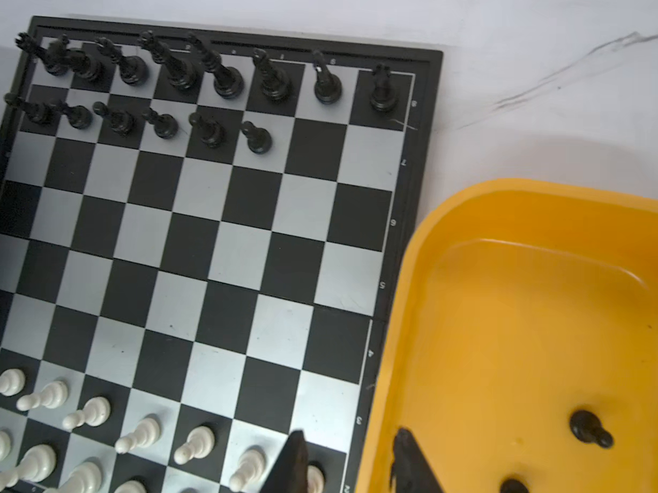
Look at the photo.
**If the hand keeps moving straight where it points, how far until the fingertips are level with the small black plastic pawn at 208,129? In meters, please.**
0.175 m

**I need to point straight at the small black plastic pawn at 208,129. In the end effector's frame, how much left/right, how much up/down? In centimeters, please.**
8.5 cm to the left, 4.5 cm up

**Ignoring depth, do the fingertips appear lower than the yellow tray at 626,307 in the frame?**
Yes

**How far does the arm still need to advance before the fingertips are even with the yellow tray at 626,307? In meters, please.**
0.105 m

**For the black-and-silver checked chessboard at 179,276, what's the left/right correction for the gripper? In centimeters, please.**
10.6 cm to the left

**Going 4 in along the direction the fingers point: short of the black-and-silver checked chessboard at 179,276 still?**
Yes

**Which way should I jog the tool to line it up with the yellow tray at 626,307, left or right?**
Right

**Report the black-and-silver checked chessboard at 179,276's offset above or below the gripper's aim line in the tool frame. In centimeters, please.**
3.5 cm down

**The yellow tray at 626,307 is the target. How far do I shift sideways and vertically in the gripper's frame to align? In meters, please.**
0.161 m to the right, 0.035 m down

